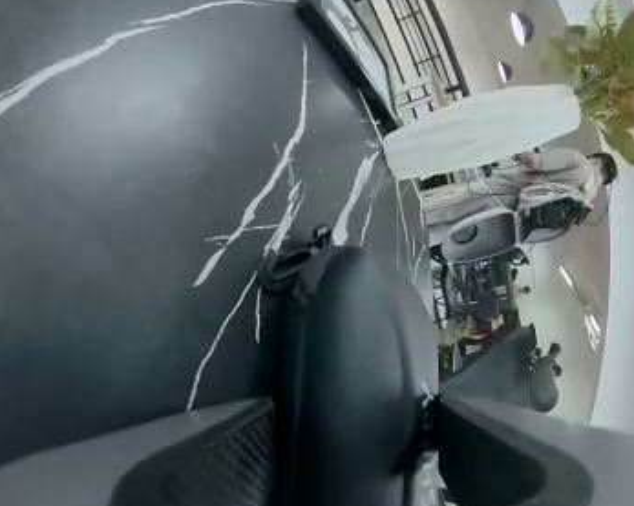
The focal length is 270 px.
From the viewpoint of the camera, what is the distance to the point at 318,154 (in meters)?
0.178

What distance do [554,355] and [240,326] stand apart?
4.179ft

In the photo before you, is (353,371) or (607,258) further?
(607,258)

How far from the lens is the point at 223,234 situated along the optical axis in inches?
4.17

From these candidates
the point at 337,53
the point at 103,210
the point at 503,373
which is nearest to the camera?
the point at 103,210

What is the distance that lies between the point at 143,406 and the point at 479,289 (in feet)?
11.031

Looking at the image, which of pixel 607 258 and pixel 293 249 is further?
pixel 607 258

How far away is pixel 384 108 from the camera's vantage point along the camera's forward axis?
304mm

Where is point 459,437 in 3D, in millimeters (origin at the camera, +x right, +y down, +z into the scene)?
(54, 72, 85)

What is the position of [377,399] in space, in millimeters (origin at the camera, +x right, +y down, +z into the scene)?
(22, 56, 95)

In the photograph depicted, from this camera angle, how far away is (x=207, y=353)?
0.089m

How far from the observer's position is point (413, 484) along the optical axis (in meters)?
0.086

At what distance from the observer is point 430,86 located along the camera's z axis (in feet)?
5.223

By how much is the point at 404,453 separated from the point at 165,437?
8.6cm

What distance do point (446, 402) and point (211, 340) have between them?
9.4 centimetres

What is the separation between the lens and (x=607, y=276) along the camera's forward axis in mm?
2059

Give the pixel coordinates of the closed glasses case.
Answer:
(348, 349)

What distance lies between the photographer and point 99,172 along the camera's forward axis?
72 mm
